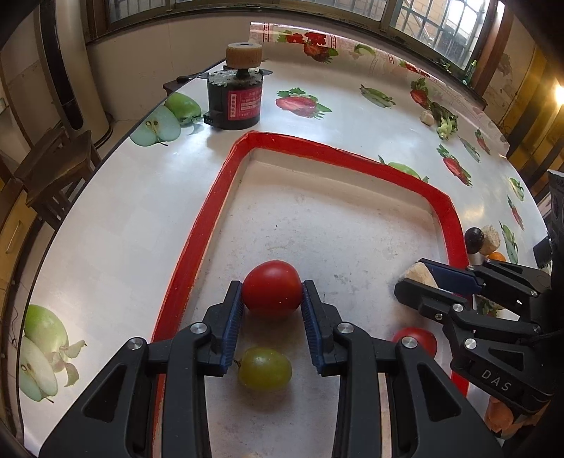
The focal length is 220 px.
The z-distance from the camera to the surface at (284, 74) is 311mm.
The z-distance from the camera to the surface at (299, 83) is 297mm.
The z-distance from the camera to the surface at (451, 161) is 254mm.
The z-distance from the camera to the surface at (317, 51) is 341mm.
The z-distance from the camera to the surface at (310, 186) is 177mm.
